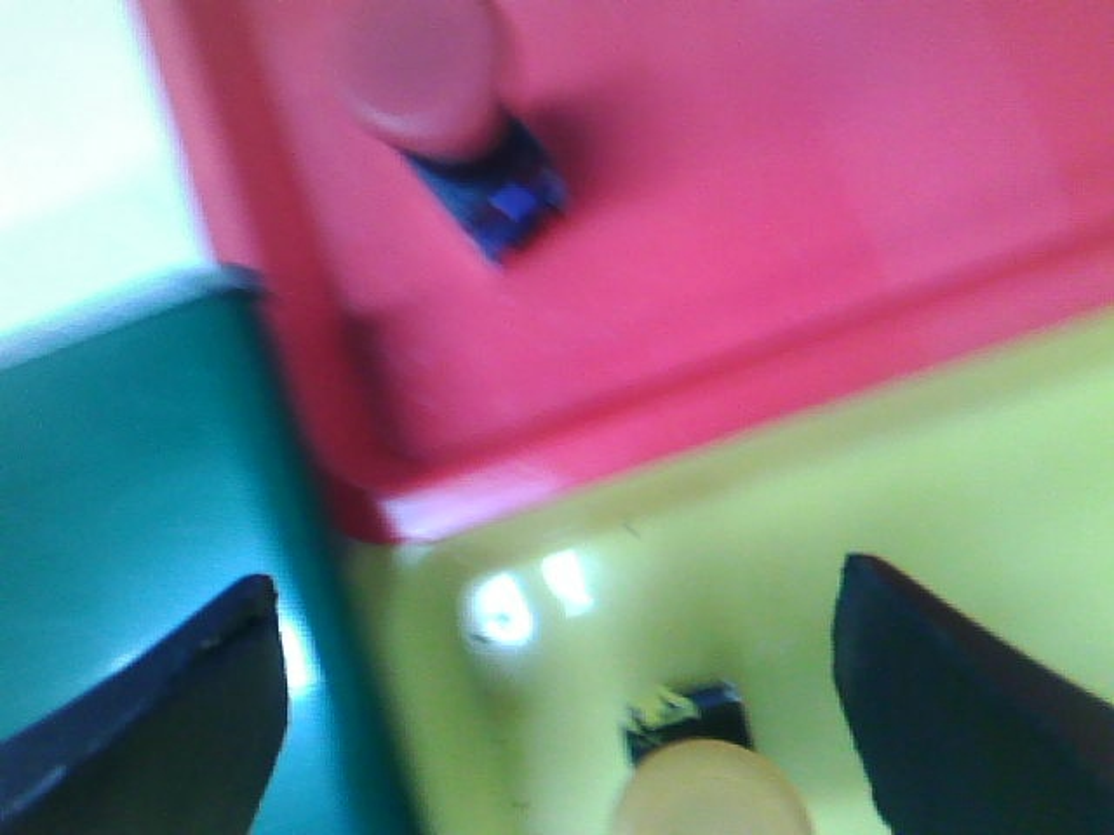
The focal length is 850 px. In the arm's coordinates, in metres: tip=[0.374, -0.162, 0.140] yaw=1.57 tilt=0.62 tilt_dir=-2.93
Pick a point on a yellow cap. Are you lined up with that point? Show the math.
Yellow cap: at (716, 790)
Where the gripper would land, going straight down: (629, 620)
Offset right in the picture ≈ 0.019 m
Offset up in the picture ≈ -0.029 m
Picture right, in the arm's axes = (cos(yaw), sin(yaw)) = (cos(1.57), sin(1.57)) = (0.001, 1.000)
Picture up, in the arm's axes = (-sin(yaw), cos(yaw)) = (-1.000, 0.001)
Move = offset right × picture right + offset up × picture up = 0.019 × (0.001, 1.000) + (-0.029) × (-1.000, 0.001) = (0.029, 0.019) m
Target = tip + move = (0.374, -0.162) + (0.029, 0.019) = (0.403, -0.143) m
Length of the move = √(0.029² + 0.019²) = 0.035 m
Lined up (within 0.02 m)? 0.035 ≥ 0.02, so no
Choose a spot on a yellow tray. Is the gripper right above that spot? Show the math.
Yellow tray: at (973, 503)
Where the gripper would land, going straight down: (629, 620)
Offset right in the picture ≈ 0.091 m
Offset up in the picture ≈ 0.027 m
Picture right, in the arm's axes = (cos(yaw), sin(yaw)) = (cos(1.57), sin(1.57)) = (0.001, 1.000)
Picture up, in the arm's axes = (-sin(yaw), cos(yaw)) = (-1.000, 0.001)
Move = offset right × picture right + offset up × picture up = 0.091 × (0.001, 1.000) + 0.027 × (-1.000, 0.001) = (-0.027, 0.091) m
Target = tip + move = (0.374, -0.162) + (-0.027, 0.091) = (0.347, -0.071) m
Length of the move = √((-0.027)² + 0.091²) = 0.095 m
Lined up (within 0.02 m)? 0.095 ≥ 0.02, so no
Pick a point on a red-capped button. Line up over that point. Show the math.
Red-capped button: at (425, 79)
Where the gripper would land, going straight down: (629, 620)
Offset right in the picture ≈ -0.029 m
Offset up in the picture ≈ 0.107 m
Picture right, in the arm's axes = (cos(yaw), sin(yaw)) = (cos(1.57), sin(1.57)) = (0.001, 1.000)
Picture up, in the arm's axes = (-sin(yaw), cos(yaw)) = (-1.000, 0.001)
Move = offset right × picture right + offset up × picture up = -0.029 × (0.001, 1.000) + 0.107 × (-1.000, 0.001) = (-0.107, -0.029) m
Target = tip + move = (0.374, -0.162) + (-0.107, -0.029) = (0.267, -0.191) m
Length of the move = √((-0.107)² + (-0.029)²) = 0.111 m
Already lined up (within 0.02 m)? 0.111 ≥ 0.02, so no
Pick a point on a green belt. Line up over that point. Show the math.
Green belt: at (665, 710)
Where the gripper would land, going straight down: (629, 620)
Offset right in the picture ≈ 0.008 m
Offset up in the picture ≈ -0.023 m
Picture right, in the arm's axes = (cos(yaw), sin(yaw)) = (cos(1.57), sin(1.57)) = (0.001, 1.000)
Picture up, in the arm's axes = (-sin(yaw), cos(yaw)) = (-1.000, 0.001)
Move = offset right × picture right + offset up × picture up = 0.008 × (0.001, 1.000) + (-0.023) × (-1.000, 0.001) = (0.023, 0.008) m
Target = tip + move = (0.374, -0.162) + (0.023, 0.008) = (0.397, -0.154) m
Length of the move = √(0.023² + 0.008²) = 0.024 m
Already lined up (within 0.02 m)? 0.024 ≥ 0.02, so no
